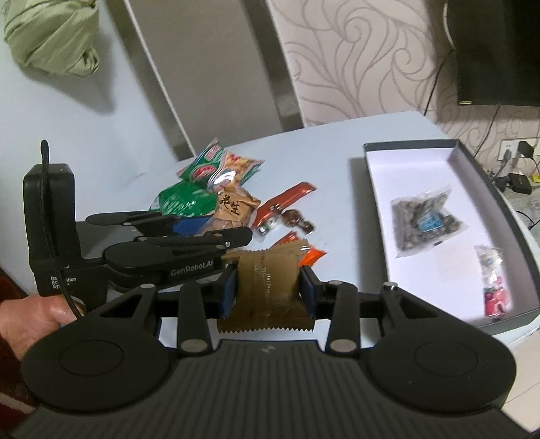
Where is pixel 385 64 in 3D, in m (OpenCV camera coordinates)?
(0.323, -0.395, 0.548)

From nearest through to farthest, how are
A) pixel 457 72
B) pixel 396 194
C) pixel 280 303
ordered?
pixel 280 303 → pixel 396 194 → pixel 457 72

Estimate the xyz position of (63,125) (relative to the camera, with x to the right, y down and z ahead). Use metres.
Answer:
(-0.590, -0.246, 0.525)

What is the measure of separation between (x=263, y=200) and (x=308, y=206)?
0.08 metres

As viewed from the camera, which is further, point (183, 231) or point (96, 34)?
point (96, 34)

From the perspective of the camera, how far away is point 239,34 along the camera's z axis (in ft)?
1.63

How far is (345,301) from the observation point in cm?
7.8

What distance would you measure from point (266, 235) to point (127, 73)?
0.67 m

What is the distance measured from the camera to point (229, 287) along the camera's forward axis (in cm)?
10.1

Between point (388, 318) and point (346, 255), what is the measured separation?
224 millimetres

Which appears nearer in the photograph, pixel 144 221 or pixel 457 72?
pixel 144 221

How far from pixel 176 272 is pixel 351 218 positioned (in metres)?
0.25

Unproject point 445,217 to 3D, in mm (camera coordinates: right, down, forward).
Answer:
(198, 8, 230)

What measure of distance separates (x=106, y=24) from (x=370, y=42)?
0.76 metres

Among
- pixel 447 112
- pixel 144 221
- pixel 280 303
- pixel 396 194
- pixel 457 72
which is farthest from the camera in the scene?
pixel 447 112

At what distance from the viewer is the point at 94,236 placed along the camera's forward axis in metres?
0.14

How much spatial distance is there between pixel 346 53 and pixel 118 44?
2.157ft

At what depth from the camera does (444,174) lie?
32.3cm

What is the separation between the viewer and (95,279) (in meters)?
0.13

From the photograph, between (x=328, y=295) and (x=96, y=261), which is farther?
(x=96, y=261)

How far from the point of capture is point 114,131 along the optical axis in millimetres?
700

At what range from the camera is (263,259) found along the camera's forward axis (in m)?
0.13

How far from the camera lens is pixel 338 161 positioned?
1.416 ft
